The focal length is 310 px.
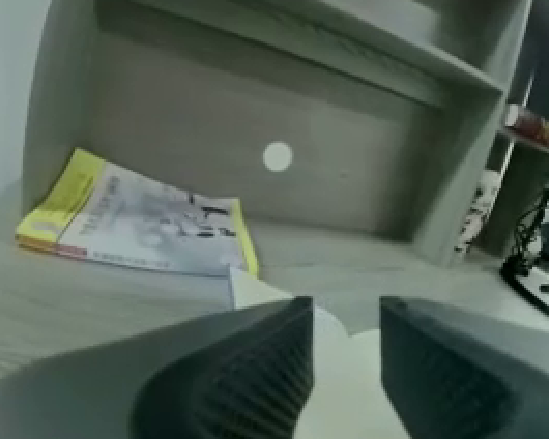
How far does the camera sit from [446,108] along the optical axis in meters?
0.50

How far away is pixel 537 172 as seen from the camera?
523 millimetres

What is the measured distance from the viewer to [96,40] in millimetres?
372

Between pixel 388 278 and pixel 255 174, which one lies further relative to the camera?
pixel 255 174

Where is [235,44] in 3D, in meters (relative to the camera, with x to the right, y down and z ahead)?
(-0.067, -0.247, 0.411)

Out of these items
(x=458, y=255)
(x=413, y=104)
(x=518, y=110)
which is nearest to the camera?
(x=518, y=110)

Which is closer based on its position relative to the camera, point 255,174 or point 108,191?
point 108,191

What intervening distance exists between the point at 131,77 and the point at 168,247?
0.24 metres

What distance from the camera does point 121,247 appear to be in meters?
0.34

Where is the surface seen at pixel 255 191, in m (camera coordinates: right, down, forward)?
(-0.031, -0.045, 0.524)

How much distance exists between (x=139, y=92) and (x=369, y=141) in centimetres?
37.9

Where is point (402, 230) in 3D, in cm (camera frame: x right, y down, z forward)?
(26.2, 3.1, 61.7)

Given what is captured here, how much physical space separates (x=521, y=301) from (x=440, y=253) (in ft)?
0.54

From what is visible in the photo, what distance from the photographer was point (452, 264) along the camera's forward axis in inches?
21.04

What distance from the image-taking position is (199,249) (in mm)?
374

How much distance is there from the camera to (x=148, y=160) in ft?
1.53

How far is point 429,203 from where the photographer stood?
545 millimetres

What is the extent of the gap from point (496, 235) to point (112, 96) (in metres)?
0.81

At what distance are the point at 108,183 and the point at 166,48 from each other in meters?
0.20

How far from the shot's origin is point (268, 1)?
345 millimetres

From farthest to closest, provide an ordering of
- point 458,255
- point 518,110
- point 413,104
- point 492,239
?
point 492,239 → point 458,255 → point 413,104 → point 518,110

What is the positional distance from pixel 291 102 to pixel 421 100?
0.24 meters
